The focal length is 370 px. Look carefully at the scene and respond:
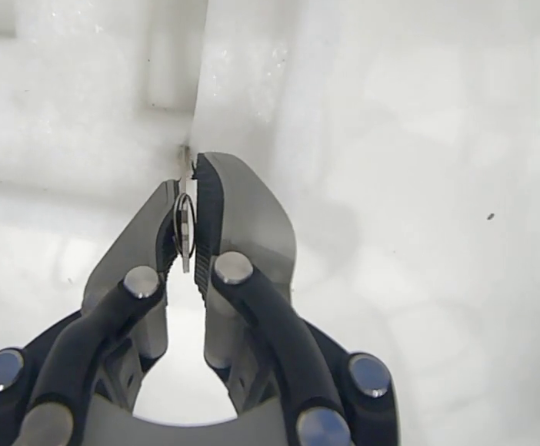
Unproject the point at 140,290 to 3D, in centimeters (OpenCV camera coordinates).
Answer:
(-3.0, 1.6, 8.4)

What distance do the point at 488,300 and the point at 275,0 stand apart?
0.21 m

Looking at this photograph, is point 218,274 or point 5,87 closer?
point 218,274

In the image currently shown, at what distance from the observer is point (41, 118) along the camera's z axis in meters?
0.14

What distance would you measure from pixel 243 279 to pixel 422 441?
295mm

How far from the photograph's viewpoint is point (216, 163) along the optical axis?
0.11 m

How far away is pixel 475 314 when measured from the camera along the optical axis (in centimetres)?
24.9

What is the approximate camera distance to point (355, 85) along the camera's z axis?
0.17 m

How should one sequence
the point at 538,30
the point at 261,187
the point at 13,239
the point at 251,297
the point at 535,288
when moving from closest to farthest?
the point at 251,297
the point at 261,187
the point at 538,30
the point at 13,239
the point at 535,288

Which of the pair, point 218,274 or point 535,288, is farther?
point 535,288

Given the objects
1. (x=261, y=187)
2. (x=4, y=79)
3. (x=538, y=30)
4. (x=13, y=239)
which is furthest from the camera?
(x=13, y=239)

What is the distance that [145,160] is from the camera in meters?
0.16

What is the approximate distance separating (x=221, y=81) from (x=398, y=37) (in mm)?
83

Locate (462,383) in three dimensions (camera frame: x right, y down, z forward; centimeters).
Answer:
(12.9, 10.8, 27.9)

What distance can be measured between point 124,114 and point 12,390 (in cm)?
11.6

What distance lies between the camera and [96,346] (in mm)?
71

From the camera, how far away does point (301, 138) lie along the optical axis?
0.17 m

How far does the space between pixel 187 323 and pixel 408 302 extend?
0.447 ft

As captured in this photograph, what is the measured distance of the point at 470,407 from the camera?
0.957ft

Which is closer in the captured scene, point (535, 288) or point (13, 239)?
point (13, 239)

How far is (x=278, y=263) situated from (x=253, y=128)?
84mm

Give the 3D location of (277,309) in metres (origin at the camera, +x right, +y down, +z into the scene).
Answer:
(0.001, 0.018, 0.082)

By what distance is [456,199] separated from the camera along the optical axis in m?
0.21
